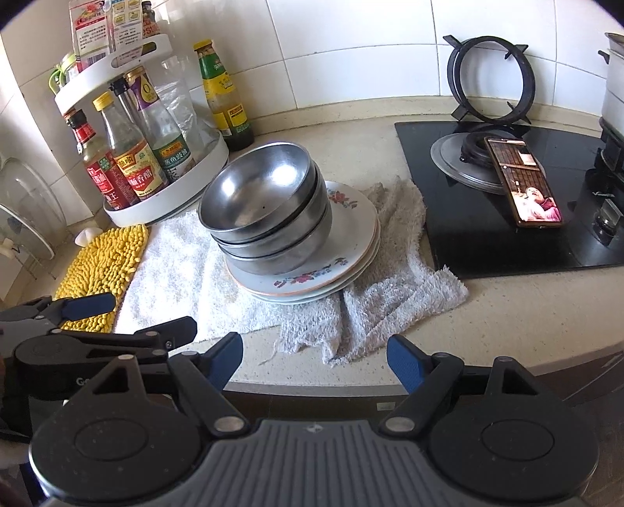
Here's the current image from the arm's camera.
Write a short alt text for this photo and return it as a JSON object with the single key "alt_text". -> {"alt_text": "Metal bowls stacked on plates on a kitchen counter, beside a black gas stove and a white rack of sauce bottles, with black gripper parts in the foreground"}
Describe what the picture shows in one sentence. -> A kitchen counter holds stacked metal bowls and plates on a towel, between a two-tier rack of bottles and a gas stove with a phone resting on it, while black gripper parts reach in from the bottom.
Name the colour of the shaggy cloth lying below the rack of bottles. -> Yellow
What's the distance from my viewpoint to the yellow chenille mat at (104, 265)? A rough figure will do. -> Looks like 42 centimeters.
